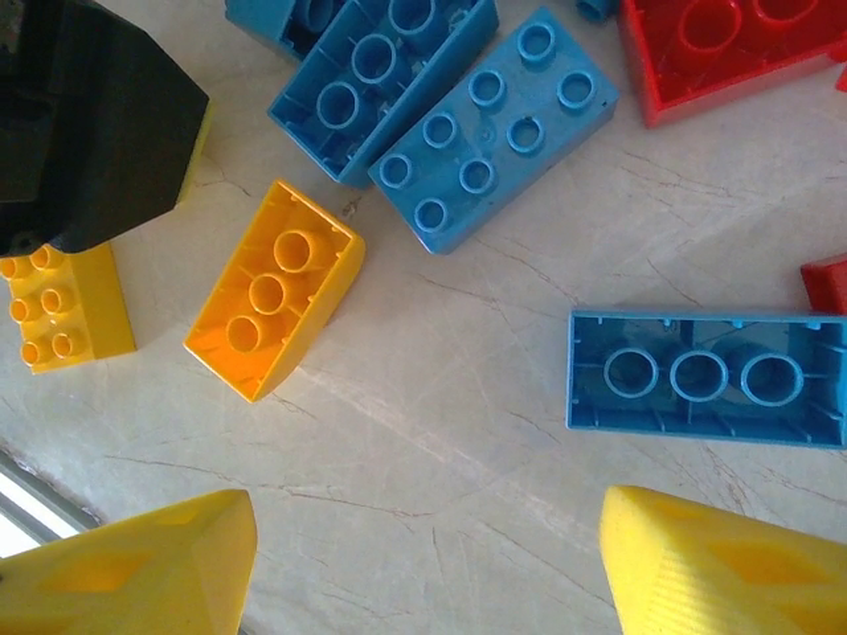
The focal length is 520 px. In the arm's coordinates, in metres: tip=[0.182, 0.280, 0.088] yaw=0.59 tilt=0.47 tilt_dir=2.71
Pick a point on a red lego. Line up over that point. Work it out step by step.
Red lego: at (702, 53)
Where the gripper would land: (485, 413)
Error right in the picture ≈ 0.055 m
Error up in the picture ≈ 0.095 m
Picture right, in the arm's axes = (cos(yaw), sin(yaw)) = (cos(0.59), sin(0.59)) = (0.831, 0.556)
Picture up, in the arm's axes = (-sin(yaw), cos(yaw)) = (-0.556, 0.831)
Move = error right × picture right + error up × picture up = 0.055 × (0.831, 0.556) + 0.095 × (-0.556, 0.831) = (-0.007, 0.110) m
Target = tip + move = (0.182, 0.280) + (-0.007, 0.110) = (0.175, 0.390) m
Length of the move = √((-0.007)² + 0.110²) = 0.110 m
Already lined up (within 0.02 m)? 0.110 ≥ 0.02, so no
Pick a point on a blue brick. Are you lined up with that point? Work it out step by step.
Blue brick: at (739, 377)
Where the gripper would land: (485, 413)
Error right in the picture ≈ 0.066 m
Error up in the picture ≈ 0.018 m
Picture right, in the arm's axes = (cos(yaw), sin(yaw)) = (cos(0.59), sin(0.59)) = (0.831, 0.556)
Picture up, in the arm's axes = (-sin(yaw), cos(yaw)) = (-0.556, 0.831)
Move = error right × picture right + error up × picture up = 0.066 × (0.831, 0.556) + 0.018 × (-0.556, 0.831) = (0.045, 0.052) m
Target = tip + move = (0.182, 0.280) + (0.045, 0.052) = (0.227, 0.332) m
Length of the move = √(0.045² + 0.052²) = 0.069 m
Lined up (within 0.02 m)? 0.069 ≥ 0.02, so no
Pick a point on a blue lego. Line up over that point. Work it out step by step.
Blue lego: at (387, 58)
Where the gripper would land: (485, 413)
Error right in the picture ≈ -0.024 m
Error up in the picture ≈ 0.105 m
Picture right, in the arm's axes = (cos(yaw), sin(yaw)) = (cos(0.59), sin(0.59)) = (0.831, 0.556)
Picture up, in the arm's axes = (-sin(yaw), cos(yaw)) = (-0.556, 0.831)
Move = error right × picture right + error up × picture up = -0.024 × (0.831, 0.556) + 0.105 × (-0.556, 0.831) = (-0.078, 0.074) m
Target = tip + move = (0.182, 0.280) + (-0.078, 0.074) = (0.104, 0.354) m
Length of the move = √((-0.078)² + 0.074²) = 0.108 m
Already lined up (within 0.02 m)? 0.108 ≥ 0.02, so no
